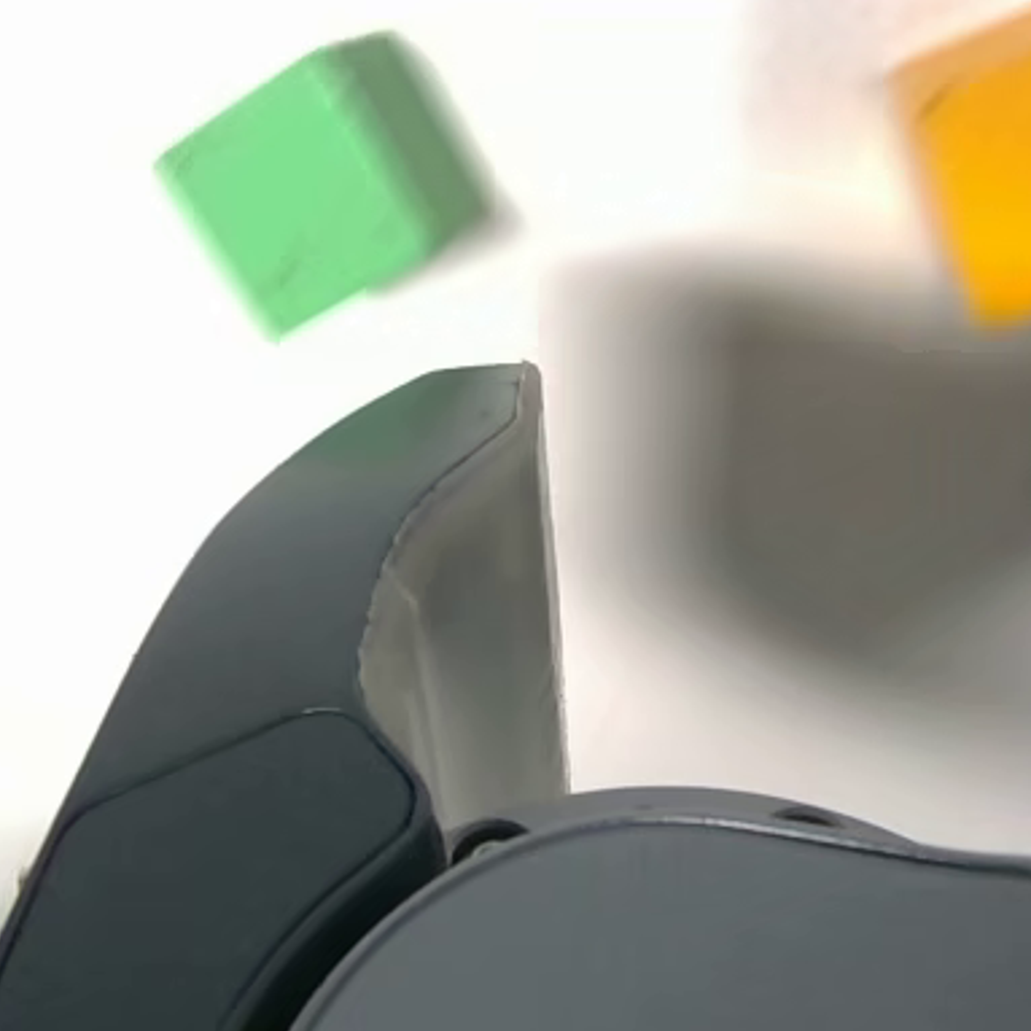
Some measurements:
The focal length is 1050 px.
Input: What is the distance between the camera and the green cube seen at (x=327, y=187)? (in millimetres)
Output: 185 mm
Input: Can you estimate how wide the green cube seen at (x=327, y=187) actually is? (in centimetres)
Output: 5 cm
